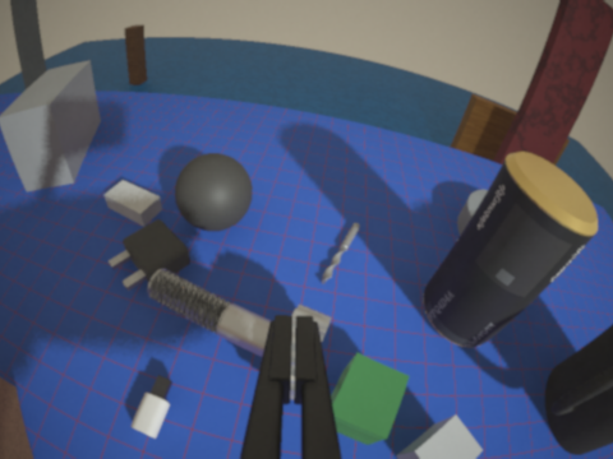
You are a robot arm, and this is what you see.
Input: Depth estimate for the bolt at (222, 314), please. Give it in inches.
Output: 5.9
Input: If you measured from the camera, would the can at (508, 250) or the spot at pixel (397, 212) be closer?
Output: can at (508, 250)
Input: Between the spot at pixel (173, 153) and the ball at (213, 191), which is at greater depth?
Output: spot at pixel (173, 153)
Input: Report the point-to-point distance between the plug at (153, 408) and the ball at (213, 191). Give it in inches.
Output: 5.3
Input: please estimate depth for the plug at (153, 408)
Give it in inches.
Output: 5.0
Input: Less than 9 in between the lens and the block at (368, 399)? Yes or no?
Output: yes
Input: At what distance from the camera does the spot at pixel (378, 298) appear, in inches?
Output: 8.4
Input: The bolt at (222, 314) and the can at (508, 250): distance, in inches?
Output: 5.8
